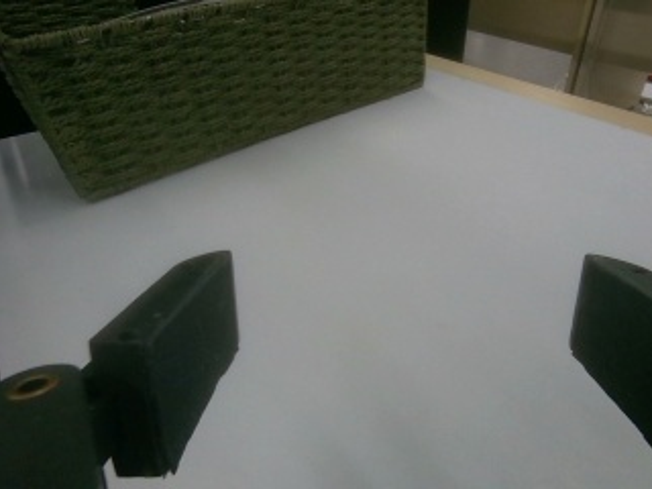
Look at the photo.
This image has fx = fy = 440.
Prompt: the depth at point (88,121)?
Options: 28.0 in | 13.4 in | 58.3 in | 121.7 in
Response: 13.4 in

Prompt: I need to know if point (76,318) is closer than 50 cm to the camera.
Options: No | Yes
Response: Yes

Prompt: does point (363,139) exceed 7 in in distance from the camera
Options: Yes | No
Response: Yes

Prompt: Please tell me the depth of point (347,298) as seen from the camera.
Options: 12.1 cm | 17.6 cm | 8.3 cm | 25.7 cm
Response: 25.7 cm

